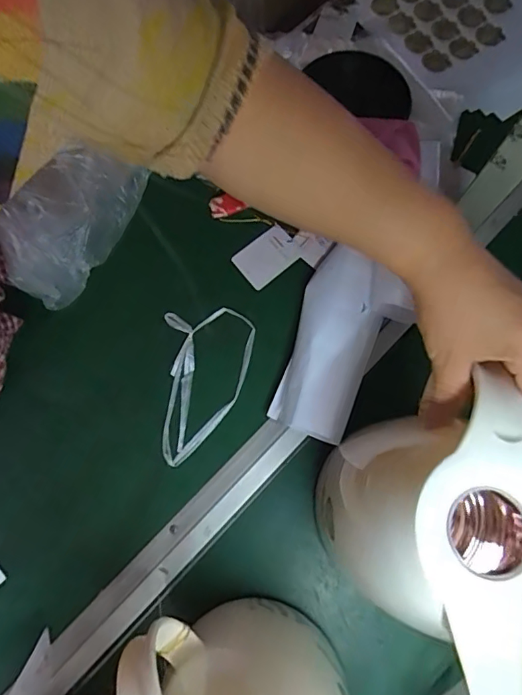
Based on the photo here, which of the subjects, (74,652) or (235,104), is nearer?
(235,104)

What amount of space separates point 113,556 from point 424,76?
0.673 m

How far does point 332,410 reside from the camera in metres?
0.469

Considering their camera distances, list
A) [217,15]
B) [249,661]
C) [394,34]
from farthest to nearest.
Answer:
1. [394,34]
2. [249,661]
3. [217,15]

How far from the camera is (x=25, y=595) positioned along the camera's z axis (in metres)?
0.483

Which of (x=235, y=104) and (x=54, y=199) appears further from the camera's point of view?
(x=54, y=199)

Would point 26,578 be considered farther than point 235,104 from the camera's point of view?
Yes

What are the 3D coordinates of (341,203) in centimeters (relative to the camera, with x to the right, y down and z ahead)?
(4.9, -8.8, 29.1)

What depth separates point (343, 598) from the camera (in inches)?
18.96

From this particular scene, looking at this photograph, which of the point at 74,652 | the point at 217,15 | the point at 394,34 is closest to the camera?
the point at 217,15

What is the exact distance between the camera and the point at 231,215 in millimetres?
558

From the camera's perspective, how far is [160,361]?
0.528 meters

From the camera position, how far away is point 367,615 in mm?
481

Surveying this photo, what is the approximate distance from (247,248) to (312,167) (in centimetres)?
27.2

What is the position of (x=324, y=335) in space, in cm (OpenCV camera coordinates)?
(6.2, -1.3, 48.4)

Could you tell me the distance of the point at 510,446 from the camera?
0.285m

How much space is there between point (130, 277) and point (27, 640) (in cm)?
35.9

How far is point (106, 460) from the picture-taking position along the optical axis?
19.97 inches

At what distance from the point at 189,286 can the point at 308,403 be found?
191 millimetres

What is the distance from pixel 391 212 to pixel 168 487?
35.5 centimetres

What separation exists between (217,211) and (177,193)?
0.054 m

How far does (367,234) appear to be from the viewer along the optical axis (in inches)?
11.87

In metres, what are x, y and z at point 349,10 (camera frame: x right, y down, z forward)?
(0.118, -0.447, 0.612)
